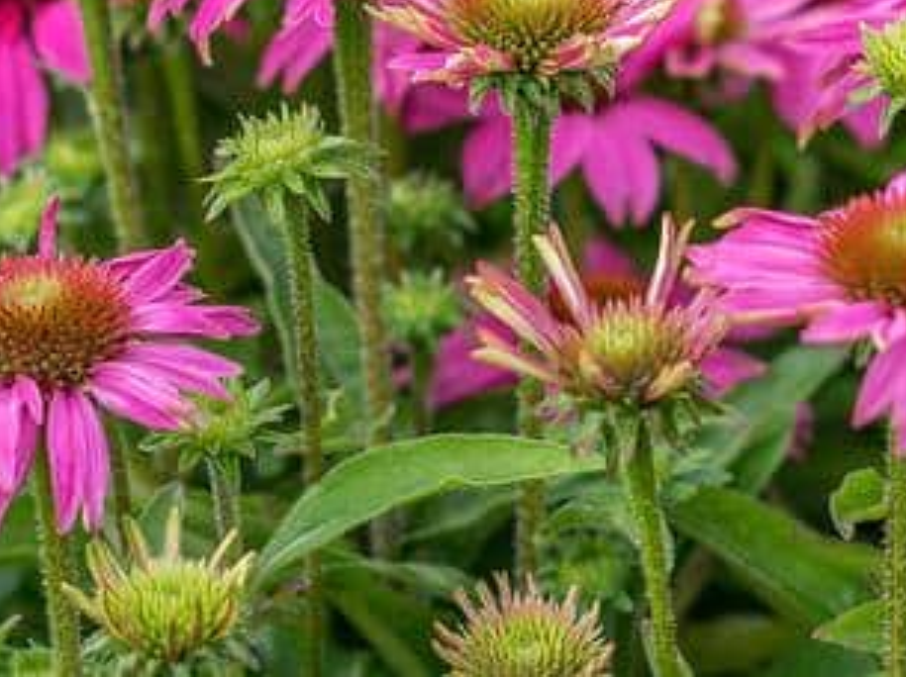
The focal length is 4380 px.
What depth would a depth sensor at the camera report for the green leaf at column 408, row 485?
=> That's 736 millimeters.
